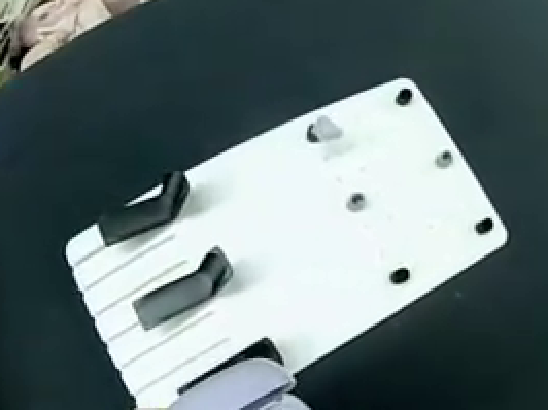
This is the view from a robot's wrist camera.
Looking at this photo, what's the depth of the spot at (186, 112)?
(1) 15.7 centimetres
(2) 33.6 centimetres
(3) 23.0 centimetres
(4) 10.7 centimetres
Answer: 2
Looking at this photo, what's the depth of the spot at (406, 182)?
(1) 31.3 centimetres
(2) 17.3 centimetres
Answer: 1
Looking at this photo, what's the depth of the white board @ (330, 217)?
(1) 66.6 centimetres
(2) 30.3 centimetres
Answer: 2
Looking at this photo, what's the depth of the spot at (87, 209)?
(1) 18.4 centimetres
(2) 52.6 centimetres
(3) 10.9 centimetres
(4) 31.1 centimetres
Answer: 4
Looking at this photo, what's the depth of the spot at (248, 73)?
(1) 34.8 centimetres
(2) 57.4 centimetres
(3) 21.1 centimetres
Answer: 1
